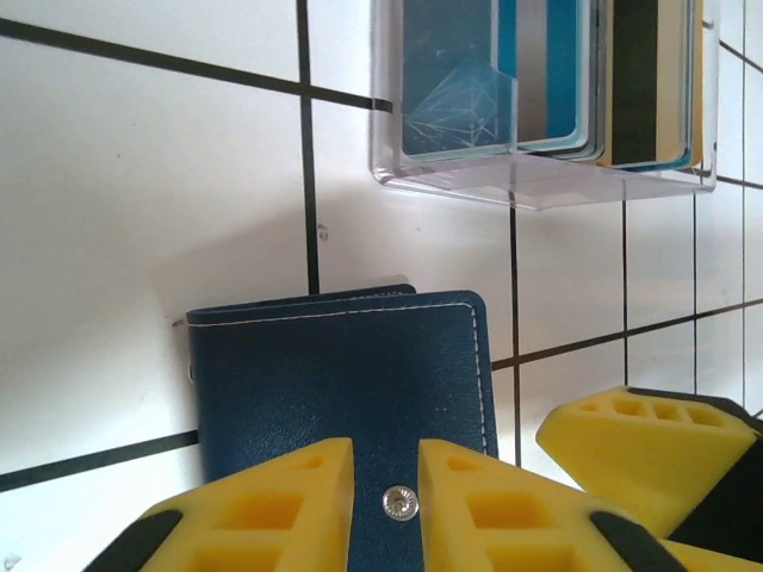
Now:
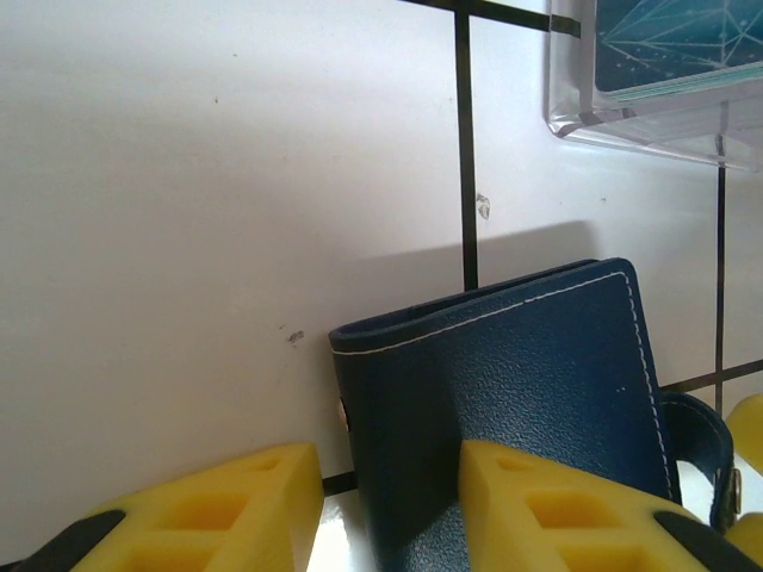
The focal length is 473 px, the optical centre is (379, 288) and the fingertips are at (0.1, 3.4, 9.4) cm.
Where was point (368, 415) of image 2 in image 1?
[212, 377]
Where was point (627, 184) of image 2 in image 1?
[437, 218]
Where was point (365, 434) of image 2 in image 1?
[211, 393]
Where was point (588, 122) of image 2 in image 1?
[399, 175]
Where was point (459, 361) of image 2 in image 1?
[302, 347]
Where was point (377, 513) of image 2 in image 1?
[211, 465]
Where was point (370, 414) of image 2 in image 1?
[216, 377]
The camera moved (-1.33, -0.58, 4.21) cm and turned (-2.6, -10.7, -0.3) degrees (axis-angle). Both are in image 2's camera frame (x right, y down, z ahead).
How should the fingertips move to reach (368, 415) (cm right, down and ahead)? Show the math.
Match in image 1: (212, 377)
Lens distortion: small
With the camera's turn undone = (212, 377) rotated by (2.6, 10.7, 0.3) degrees = (307, 351)
Disparity in y = 351 - 415 = -64 px
Pixels from centre = 351 - 288 = 63 px
Depth = (focal length × move down - pixels from centre × move ahead) / disparity = (473 × (-0.58) - 63 × 4.21) / (-64) = (-274.34 - 265.23) / (-64) = -539.57 / (-64) = 8.4 cm
Right of the camera = (x - centre x) × depth / focal length = (368 - 379) × 8.4 / 473 = -0.2 cm
Down from the camera = (y - centre y) × depth / focal length = (415 - 288) × 8.4 / 473 = 2.3 cm
From the fingertips = (right, down, depth) - fingertips = (-0.2, 2.3, 8.4) - (0.1, 3.4, 9.4) = (-0.3, -1.1, -1.0) cm
Between the fingers? maybe
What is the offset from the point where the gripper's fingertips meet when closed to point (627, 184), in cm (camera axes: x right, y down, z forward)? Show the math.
Match in image 1: (437, 218)
Lens distortion: small
With the camera's turn undone = (437, 218) rotated by (2.6, 10.7, 0.3) degrees = (531, 193)
Disparity in x = 531 - 627 = -96 px
Pixels from centre = 531 - 379 = 152 px
Depth = (focal length × move right - pixels from centre × move ahead) / disparity = (473 × (-1.33) - 152 × 4.21) / (-96) = (-629.09 - 639.92) / (-96) = -1269.01 / (-96) = 13.2 cm
Right of the camera = (x - centre x) × depth / focal length = (627 - 379) × 13.2 / 473 = 6.9 cm
Down from the camera = (y - centre y) × depth / focal length = (184 - 288) × 13.2 / 473 = -2.9 cm
From the fingertips = (right, down, depth) - fingertips = (6.9, -2.9, 13.2) - (0.1, 3.4, 9.4) = (6.8, -6.3, 3.8) cm
Between the fingers? no
